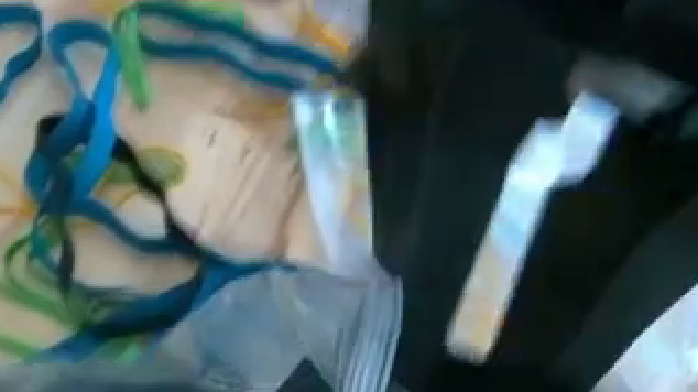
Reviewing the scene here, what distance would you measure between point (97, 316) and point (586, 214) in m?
0.24

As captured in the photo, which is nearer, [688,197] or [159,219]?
[688,197]

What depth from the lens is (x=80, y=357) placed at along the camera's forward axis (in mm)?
303

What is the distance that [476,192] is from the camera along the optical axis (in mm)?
132

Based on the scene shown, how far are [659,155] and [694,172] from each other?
11 mm

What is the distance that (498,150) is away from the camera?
13.1cm

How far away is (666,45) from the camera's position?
138mm

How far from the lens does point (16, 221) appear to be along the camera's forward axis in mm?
350

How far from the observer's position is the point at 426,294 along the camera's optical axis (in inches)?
5.13

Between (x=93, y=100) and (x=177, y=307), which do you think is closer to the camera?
(x=177, y=307)

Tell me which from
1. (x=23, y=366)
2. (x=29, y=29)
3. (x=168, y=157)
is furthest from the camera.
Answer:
(x=29, y=29)

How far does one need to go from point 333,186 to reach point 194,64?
13.2cm

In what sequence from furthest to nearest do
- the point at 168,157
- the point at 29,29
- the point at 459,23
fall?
the point at 29,29, the point at 168,157, the point at 459,23

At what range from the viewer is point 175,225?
37.2cm

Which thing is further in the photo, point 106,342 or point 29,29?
point 29,29

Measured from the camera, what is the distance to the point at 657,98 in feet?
0.48

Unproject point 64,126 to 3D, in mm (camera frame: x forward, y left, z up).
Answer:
(369, 152, 37)

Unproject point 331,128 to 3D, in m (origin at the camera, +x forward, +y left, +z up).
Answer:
(0.441, 0.012, 0.040)

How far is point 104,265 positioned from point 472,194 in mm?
261

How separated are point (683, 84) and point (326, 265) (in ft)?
0.84

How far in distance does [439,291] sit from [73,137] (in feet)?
0.97

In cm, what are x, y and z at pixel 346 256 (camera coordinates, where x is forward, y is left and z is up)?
(38.7, 0.2, -3.3)

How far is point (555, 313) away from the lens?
144mm
